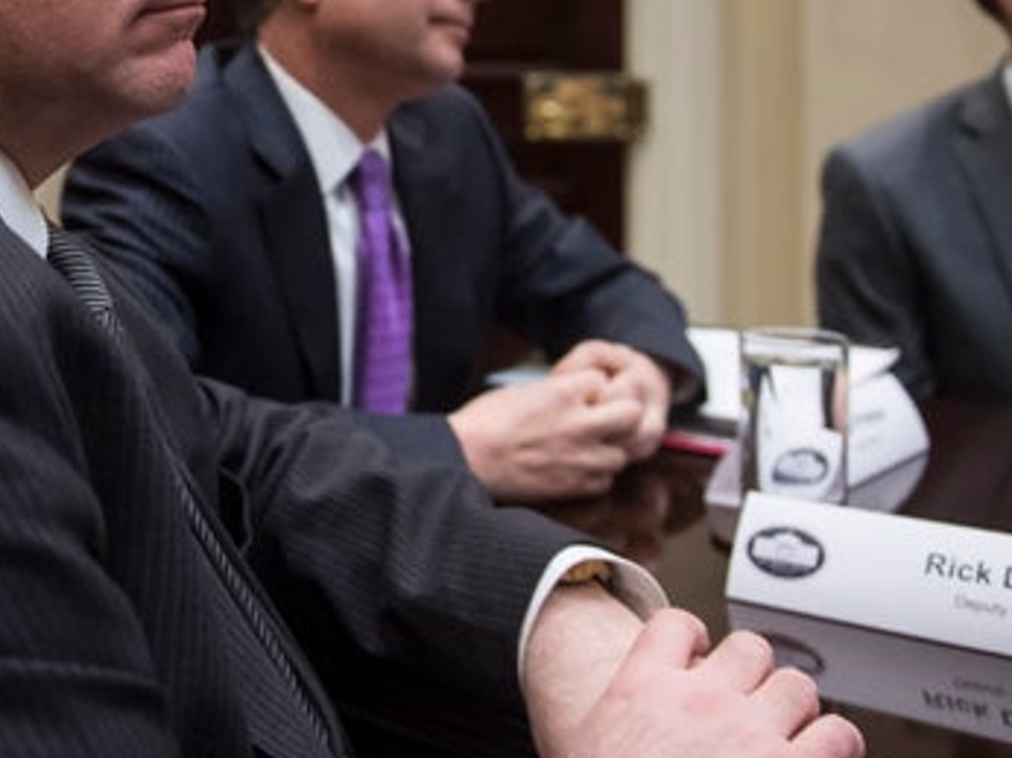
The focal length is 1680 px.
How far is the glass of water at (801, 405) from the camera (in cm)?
140.3
